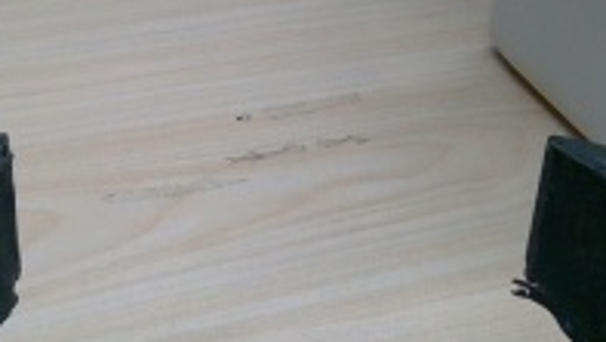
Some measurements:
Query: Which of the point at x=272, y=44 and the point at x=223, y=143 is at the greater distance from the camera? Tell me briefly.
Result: The point at x=272, y=44, by depth.
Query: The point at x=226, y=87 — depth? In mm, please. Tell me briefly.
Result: 281 millimeters from the camera.
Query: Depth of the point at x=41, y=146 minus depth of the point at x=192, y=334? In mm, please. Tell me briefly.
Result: The point at x=41, y=146 sits 60 millimeters further back.
